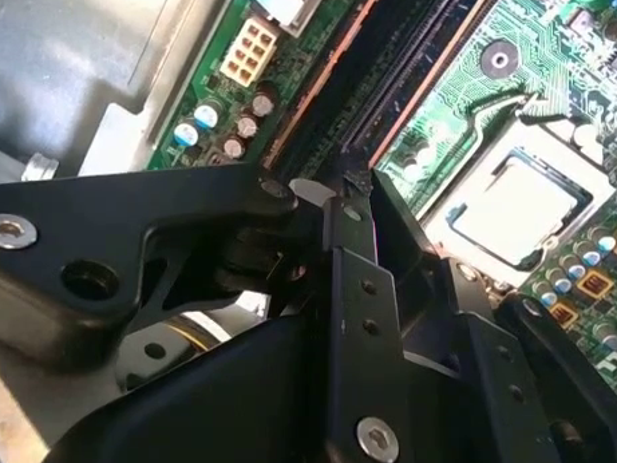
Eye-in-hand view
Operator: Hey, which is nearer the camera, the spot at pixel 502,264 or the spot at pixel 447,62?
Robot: the spot at pixel 447,62
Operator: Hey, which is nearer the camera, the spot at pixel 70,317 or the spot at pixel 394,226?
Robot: the spot at pixel 70,317
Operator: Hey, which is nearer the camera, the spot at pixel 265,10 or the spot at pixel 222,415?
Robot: the spot at pixel 222,415
